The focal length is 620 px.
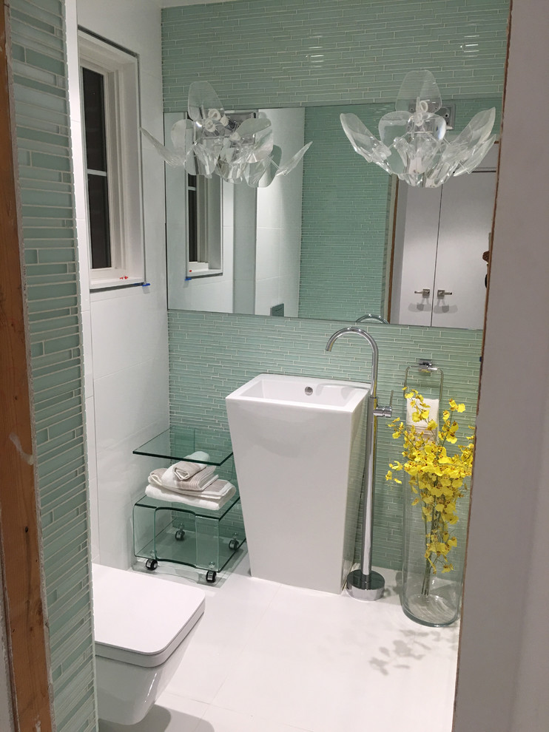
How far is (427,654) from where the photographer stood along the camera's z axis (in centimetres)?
226

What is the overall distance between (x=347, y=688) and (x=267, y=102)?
7.41ft

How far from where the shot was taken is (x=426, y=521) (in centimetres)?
239

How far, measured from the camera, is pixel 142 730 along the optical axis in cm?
189

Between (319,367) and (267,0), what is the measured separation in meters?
1.51

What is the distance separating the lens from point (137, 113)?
8.33 feet

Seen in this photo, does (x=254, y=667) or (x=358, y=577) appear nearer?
(x=254, y=667)

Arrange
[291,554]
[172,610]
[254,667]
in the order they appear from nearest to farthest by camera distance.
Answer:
1. [172,610]
2. [254,667]
3. [291,554]

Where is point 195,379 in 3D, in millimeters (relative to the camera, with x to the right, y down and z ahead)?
(-374, 65, 2963)

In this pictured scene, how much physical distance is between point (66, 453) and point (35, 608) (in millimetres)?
233

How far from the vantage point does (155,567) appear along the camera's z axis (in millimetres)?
2758

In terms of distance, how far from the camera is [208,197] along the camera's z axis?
2791 mm

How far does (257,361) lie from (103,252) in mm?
815

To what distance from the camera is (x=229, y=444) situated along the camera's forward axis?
9.69ft

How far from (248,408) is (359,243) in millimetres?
817

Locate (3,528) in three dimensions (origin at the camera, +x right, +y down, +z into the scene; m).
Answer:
(-0.38, 0.23, 0.88)

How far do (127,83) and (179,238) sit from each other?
0.66 m

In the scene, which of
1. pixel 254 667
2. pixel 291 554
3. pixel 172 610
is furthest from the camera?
pixel 291 554

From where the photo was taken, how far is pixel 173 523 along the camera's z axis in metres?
3.04

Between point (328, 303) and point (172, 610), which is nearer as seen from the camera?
point (172, 610)

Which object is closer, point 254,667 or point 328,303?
point 254,667

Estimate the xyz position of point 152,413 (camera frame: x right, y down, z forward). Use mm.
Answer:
(-560, 219, 2871)

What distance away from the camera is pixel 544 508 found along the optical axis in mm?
658
